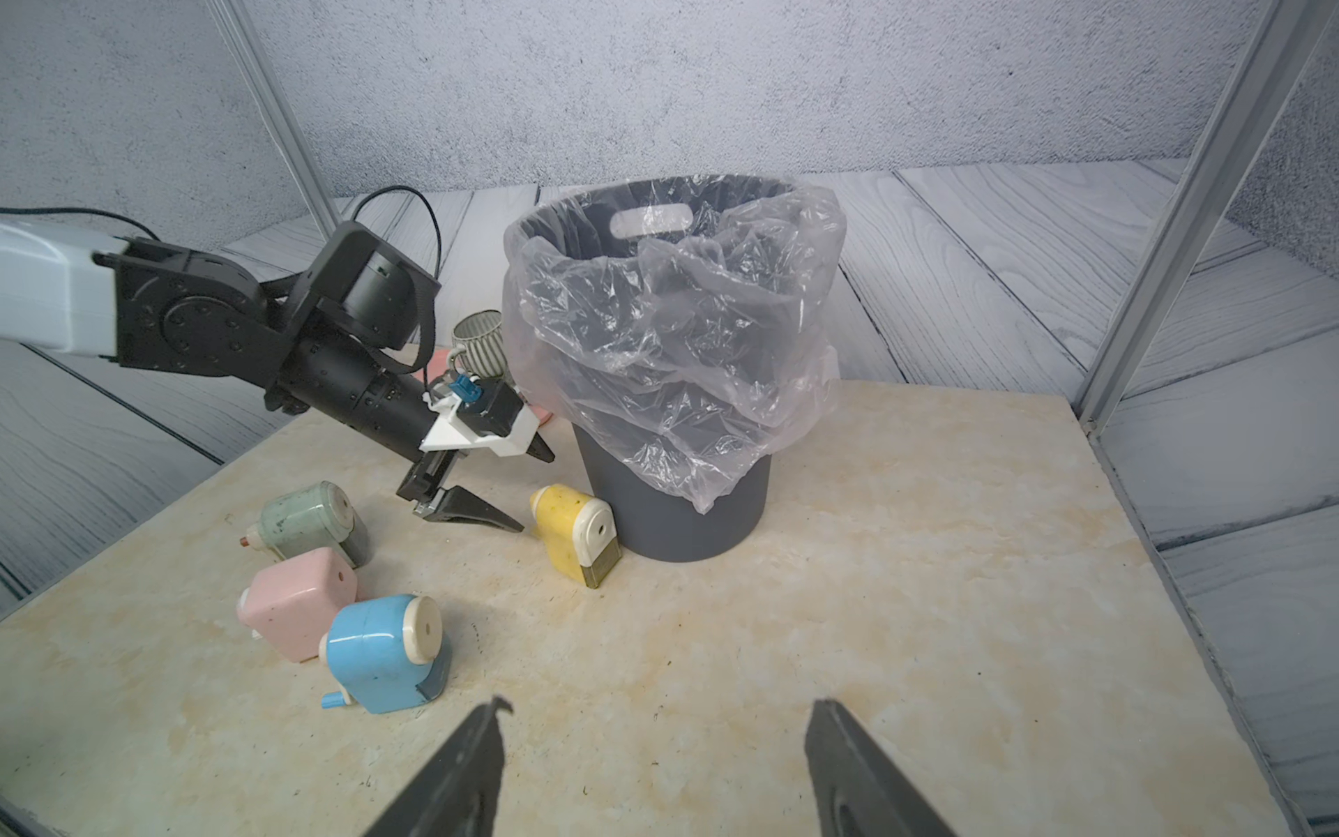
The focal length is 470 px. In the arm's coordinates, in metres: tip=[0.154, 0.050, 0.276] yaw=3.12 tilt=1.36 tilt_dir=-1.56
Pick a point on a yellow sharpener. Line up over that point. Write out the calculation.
Yellow sharpener: at (574, 518)
Spot straight below the gripper: below the image
Gap right in the image ~ -0.101 m
Gap up in the image ~ 0.235 m
Image right, in the arm's axes = (cos(yaw), sin(yaw)) = (cos(3.12), sin(3.12)) = (-1.000, 0.022)
Image up, in the arm's axes = (-sin(yaw), cos(yaw)) = (-0.022, -1.000)
Move = gap right * image right + gap up * image up = -0.101 * (-1.000, 0.022) + 0.235 * (-0.022, -1.000) = (0.096, -0.237) m
New position = tip + move = (0.154, 0.050) + (0.096, -0.237) = (0.250, -0.187) m
Length of the move = sqrt(0.096**2 + (-0.237)**2) = 0.256 m
Already lined up (within 0.02 m)? 0.256 >= 0.02, so no
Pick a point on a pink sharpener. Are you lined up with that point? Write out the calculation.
Pink sharpener: at (295, 597)
Spot straight below the gripper: below the image
Gap right in the image ~ -0.326 m
Gap up in the image ~ 0.179 m
Image right, in the arm's axes = (cos(yaw), sin(yaw)) = (cos(3.12), sin(3.12)) = (-1.000, 0.022)
Image up, in the arm's axes = (-sin(yaw), cos(yaw)) = (-0.022, -1.000)
Move = gap right * image right + gap up * image up = -0.326 * (-1.000, 0.022) + 0.179 * (-0.022, -1.000) = (0.322, -0.186) m
New position = tip + move = (0.154, 0.050) + (0.322, -0.186) = (0.476, -0.136) m
Length of the move = sqrt(0.322**2 + (-0.186)**2) = 0.372 m
Lined up (within 0.02 m)? 0.372 >= 0.02, so no
